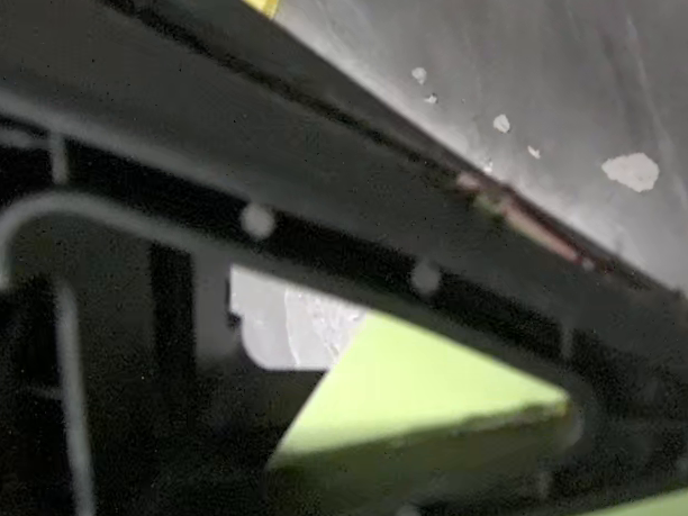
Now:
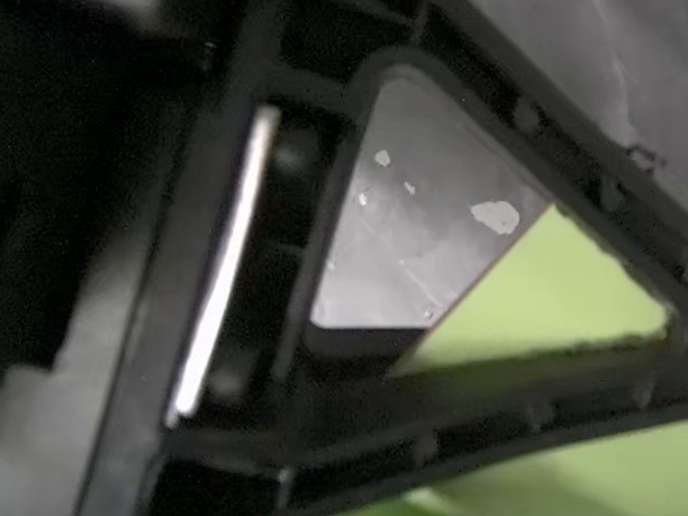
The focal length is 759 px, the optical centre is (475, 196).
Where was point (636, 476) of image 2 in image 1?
moved
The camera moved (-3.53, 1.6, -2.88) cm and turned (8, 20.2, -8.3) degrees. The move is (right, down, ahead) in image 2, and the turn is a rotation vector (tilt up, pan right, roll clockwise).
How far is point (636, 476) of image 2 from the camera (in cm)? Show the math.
In image 1: it moved, so can't triangulate
Depth ≈ 10.1 cm
